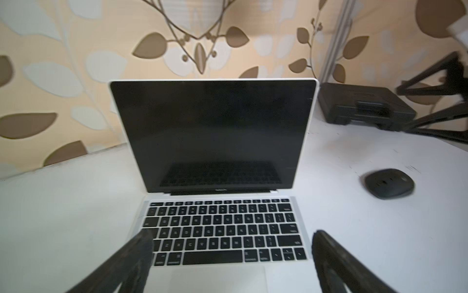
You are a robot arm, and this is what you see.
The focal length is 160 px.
<question>How far is the laptop from the end of the gripper fingers, in mm?</question>
<answer>roughly 190 mm</answer>
<question>How far is the mouse from the end of the gripper fingers, in mm?</question>
<answer>roughly 405 mm</answer>
